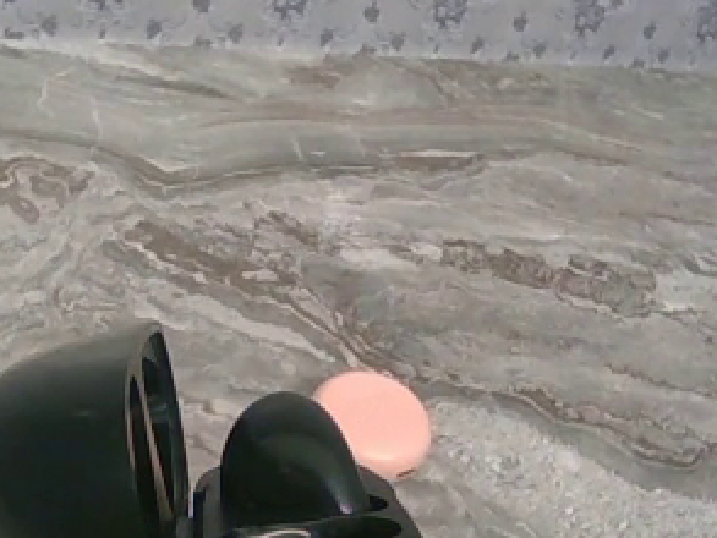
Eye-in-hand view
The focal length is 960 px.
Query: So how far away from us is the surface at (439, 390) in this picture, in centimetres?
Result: around 41.7 centimetres
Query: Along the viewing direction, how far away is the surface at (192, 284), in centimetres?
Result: around 42.4 centimetres
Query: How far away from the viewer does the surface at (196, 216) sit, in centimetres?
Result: around 46.3 centimetres
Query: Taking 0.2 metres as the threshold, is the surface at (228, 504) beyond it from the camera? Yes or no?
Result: no
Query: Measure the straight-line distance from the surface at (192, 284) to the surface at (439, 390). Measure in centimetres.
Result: around 11.8 centimetres
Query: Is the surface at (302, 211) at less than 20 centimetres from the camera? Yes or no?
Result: no
